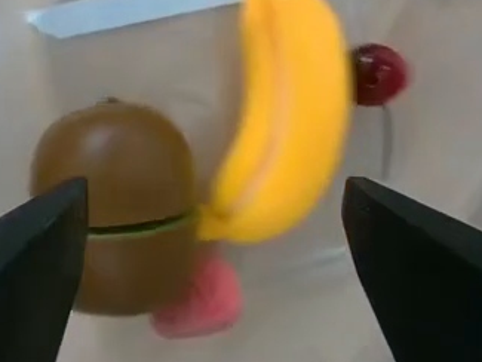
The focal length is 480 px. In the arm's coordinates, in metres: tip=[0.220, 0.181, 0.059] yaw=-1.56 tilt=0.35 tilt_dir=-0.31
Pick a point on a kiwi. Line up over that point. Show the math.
Kiwi: pixel (113, 203)
Where the gripper would land: (201, 178)
Error right in the picture ≈ -0.027 m
Error up in the picture ≈ -0.005 m
Picture right, in the arm's axes = (cos(yaw), sin(yaw)) = (cos(-1.56), sin(-1.56)) = (0.011, -1.000)
Picture up, in the arm's axes = (-sin(yaw), cos(yaw)) = (1.000, 0.011)
Move = error right × picture right + error up × picture up = -0.027 × (0.011, -1.000) + (-0.005) × (1.000, 0.011) = (-0.005, 0.027) m
New position = tip + move = (0.220, 0.181) + (-0.005, 0.027) = (0.215, 0.208) m
Length of the move = √((-0.005)² + 0.027²) = 0.027 m
Lined up before the move (within 0.02 m)? 0.027 ≥ 0.02, so no
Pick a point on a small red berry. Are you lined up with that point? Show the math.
Small red berry: pixel (375, 74)
Where the gripper would land: (201, 178)
Error right in the picture ≈ 0.066 m
Error up in the picture ≈ 0.033 m
Picture right, in the arm's axes = (cos(yaw), sin(yaw)) = (cos(-1.56), sin(-1.56)) = (0.011, -1.000)
Picture up, in the arm's axes = (-sin(yaw), cos(yaw)) = (1.000, 0.011)
Move = error right × picture right + error up × picture up = 0.066 × (0.011, -1.000) + 0.033 × (1.000, 0.011) = (0.034, -0.066) m
New position = tip + move = (0.220, 0.181) + (0.034, -0.066) = (0.254, 0.115) m
Length of the move = √(0.034² + (-0.066)²) = 0.074 m
Lined up (within 0.02 m)? 0.074 ≥ 0.02, so no
